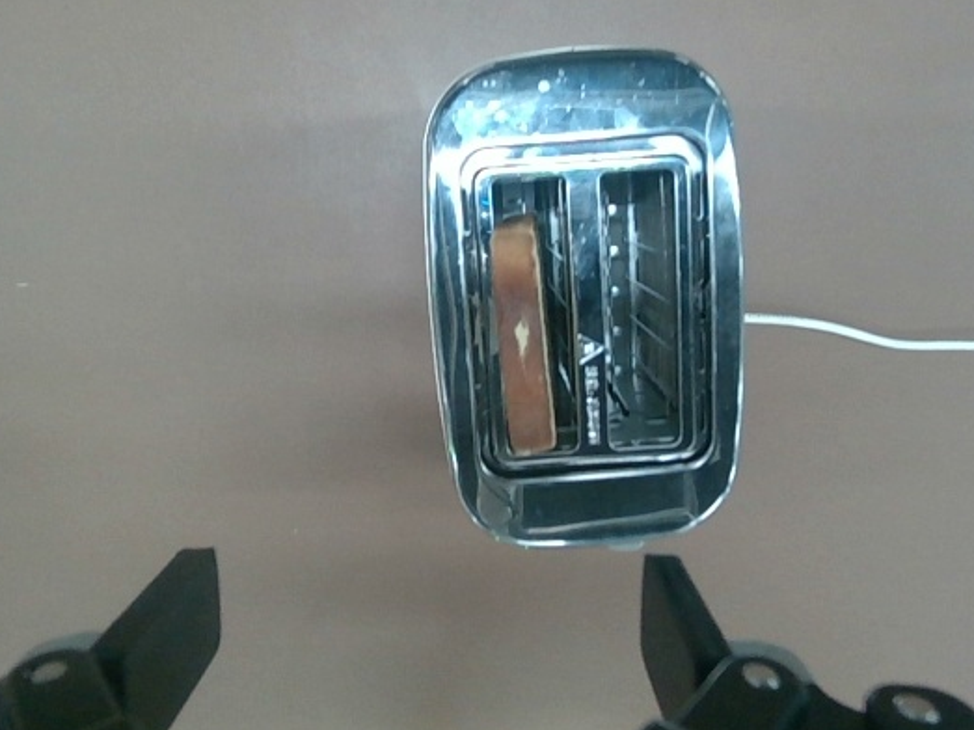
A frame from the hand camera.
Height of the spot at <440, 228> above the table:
18 centimetres.
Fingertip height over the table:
38 centimetres.
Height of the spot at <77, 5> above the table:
0 centimetres.
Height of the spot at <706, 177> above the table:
19 centimetres.
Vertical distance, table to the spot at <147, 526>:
0 centimetres.
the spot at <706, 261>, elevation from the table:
18 centimetres.
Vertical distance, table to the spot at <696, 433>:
18 centimetres.
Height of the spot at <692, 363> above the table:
18 centimetres.
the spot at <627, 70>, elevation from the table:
18 centimetres.
